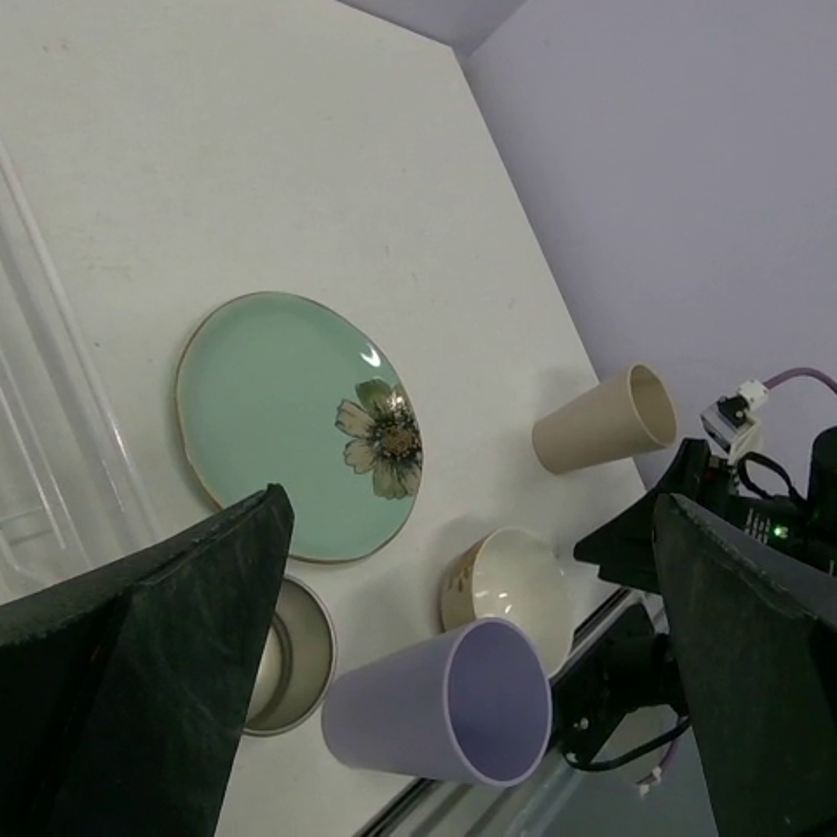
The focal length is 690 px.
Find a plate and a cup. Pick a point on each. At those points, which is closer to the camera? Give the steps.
Plate: pixel (292, 400), depth: about 49.1 cm
Cup: pixel (621, 419), depth: about 63.7 cm
Depths: 49.1 < 63.7
Closer to the camera: plate
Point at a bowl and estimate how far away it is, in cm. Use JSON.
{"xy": [299, 653], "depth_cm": 37.4}
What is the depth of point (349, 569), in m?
0.486
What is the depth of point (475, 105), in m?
0.880
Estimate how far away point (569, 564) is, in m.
0.688
